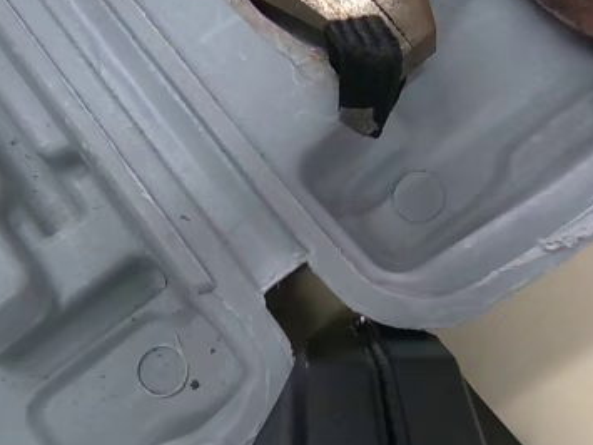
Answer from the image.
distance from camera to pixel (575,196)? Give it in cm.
8.7 centimeters
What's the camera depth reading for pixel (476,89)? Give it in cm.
10.8 centimeters
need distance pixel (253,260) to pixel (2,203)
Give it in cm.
4.1 centimeters
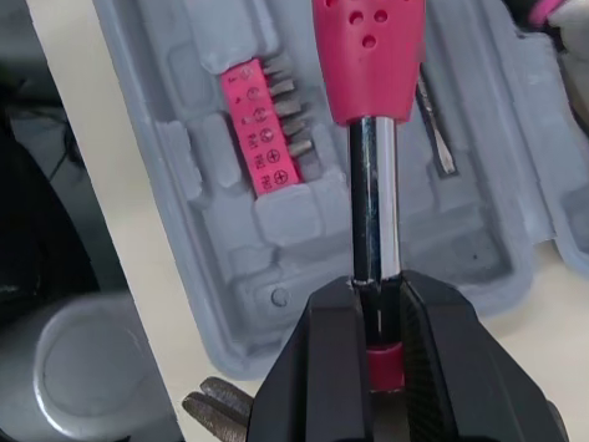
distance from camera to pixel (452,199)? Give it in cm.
16.8 centimeters
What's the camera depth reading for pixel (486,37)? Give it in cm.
15.8 centimeters
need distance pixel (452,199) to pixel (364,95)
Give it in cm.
8.3 centimeters
